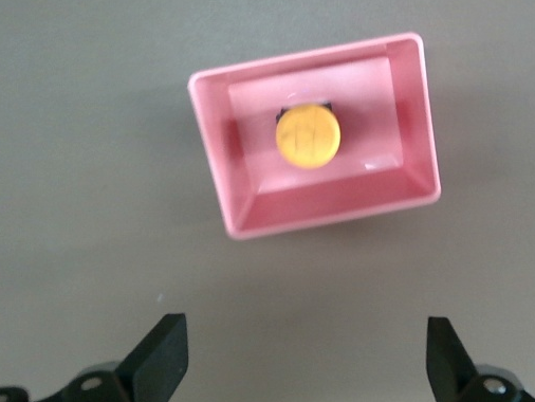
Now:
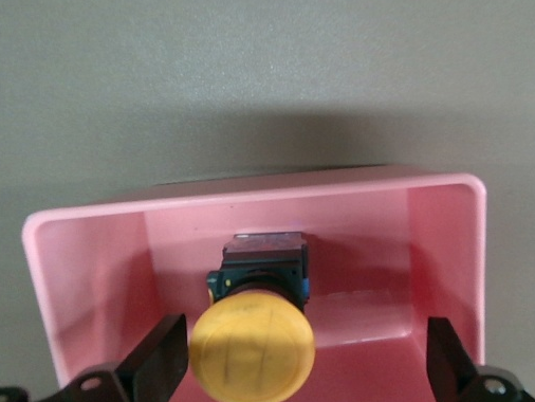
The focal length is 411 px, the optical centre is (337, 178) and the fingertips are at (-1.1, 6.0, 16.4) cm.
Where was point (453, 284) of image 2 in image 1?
[416, 110]
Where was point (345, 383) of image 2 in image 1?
[361, 188]
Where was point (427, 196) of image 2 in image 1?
[396, 52]
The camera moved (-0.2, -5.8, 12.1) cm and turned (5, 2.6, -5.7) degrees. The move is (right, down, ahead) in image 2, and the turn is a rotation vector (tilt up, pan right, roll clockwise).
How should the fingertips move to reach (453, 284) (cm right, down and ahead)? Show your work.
Same point in image 1: (416, 110)
Lens distortion: small
Without the rotation = (416, 110) rotated by (-5, -2.6, 5.7) degrees = (401, 154)
Parallax in y = 154 - 284 = -130 px
Pixels from centre = 154 - 178 = -24 px
Depth = (focal length × move down - pixels from centre × move ahead) / parallax = (411 × (-5.8) - (-24) × 12.1) / (-130) = (-2383.8 - (-290.4)) / (-130) = -2093.4 / (-130) = 16.1 cm
Right of the camera = (x - centre x) × depth / focal length = (453 - 337) × 16.1 / 411 = 4.5 cm
Down from the camera = (y - centre y) × depth / focal length = (284 - 178) × 16.1 / 411 = 4.2 cm
Offset = (right, down, depth) - fingertips = (4.5, 4.2, 16.1) - (-1.1, 6.0, 16.4) = (5.6, -1.8, -0.3) cm
Between the fingers? no
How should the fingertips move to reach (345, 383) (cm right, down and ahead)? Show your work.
Same point in image 1: (361, 188)
Lens distortion: small
Without the rotation = (361, 188) rotated by (-5, -2.6, 5.7) degrees = (340, 225)
Parallax in y = 225 - 383 = -158 px
Pixels from centre = 225 - 178 = 47 px
Depth = (focal length × move down - pixels from centre × move ahead) / parallax = (411 × (-5.8) - 47 × 12.1) / (-158) = (-2383.8 - 568.7) / (-158) = -2952.5 / (-158) = 18.7 cm
Right of the camera = (x - centre x) × depth / focal length = (345 - 337) × 18.7 / 411 = 0.4 cm
Down from the camera = (y - centre y) × depth / focal length = (383 - 178) × 18.7 / 411 = 9.3 cm
Offset = (right, down, depth) - fingertips = (0.4, 9.3, 18.7) - (-1.1, 6.0, 16.4) = (1.5, 3.3, 2.3) cm
Between the fingers? no
